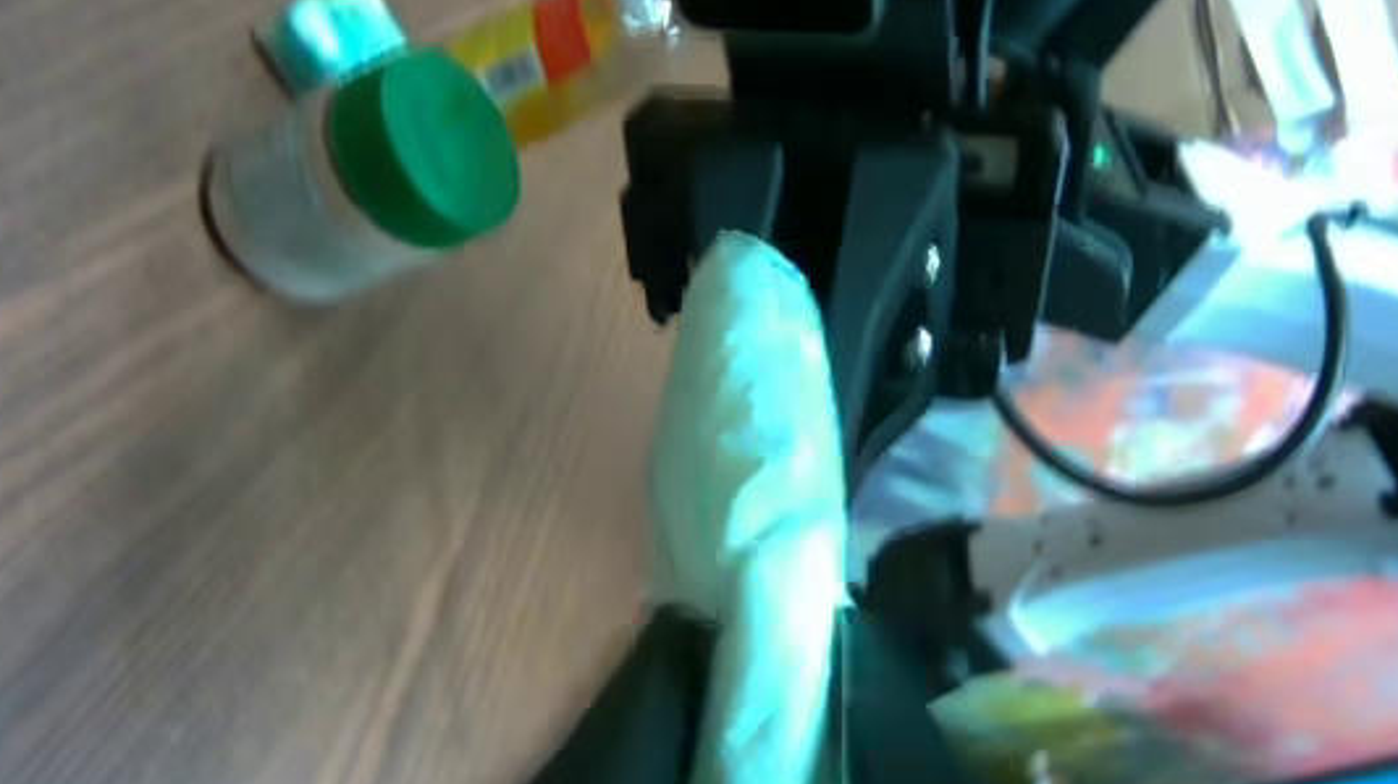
Q: Viewed in portrait after a clockwise quarter-turn, does the green-lidded jar lie toward the bottom or top?
A: top
Q: Dragging the green-lidded jar to the left in the image: toward the centre or away from the centre?
A: away from the centre
